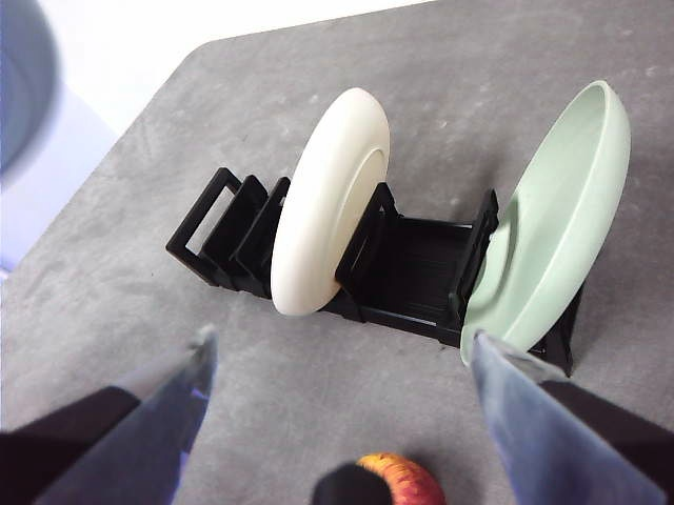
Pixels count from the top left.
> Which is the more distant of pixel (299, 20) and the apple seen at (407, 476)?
Pixel (299, 20), it's more distant.
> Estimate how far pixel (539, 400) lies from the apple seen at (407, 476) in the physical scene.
~23.2 cm
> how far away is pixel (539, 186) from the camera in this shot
37.6 cm from the camera.
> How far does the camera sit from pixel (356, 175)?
Depth: 34.8 cm.
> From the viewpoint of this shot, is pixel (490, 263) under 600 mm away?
Yep
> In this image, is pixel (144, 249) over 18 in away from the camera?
Yep
